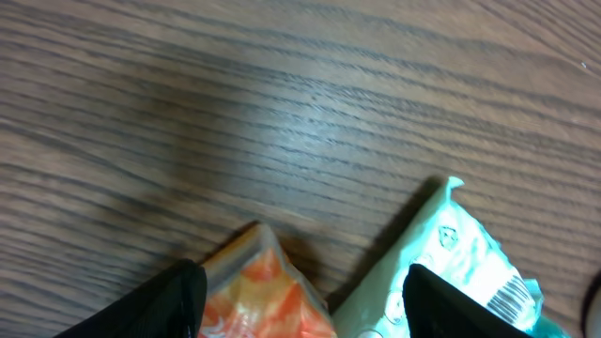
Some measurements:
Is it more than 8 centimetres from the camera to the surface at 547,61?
yep
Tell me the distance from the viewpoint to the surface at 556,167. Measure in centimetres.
16.3 centimetres
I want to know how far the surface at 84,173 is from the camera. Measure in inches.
4.5 inches
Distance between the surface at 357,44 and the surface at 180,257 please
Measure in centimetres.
11.8 centimetres
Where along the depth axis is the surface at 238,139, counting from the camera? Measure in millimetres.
126 millimetres
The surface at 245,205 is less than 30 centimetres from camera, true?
yep
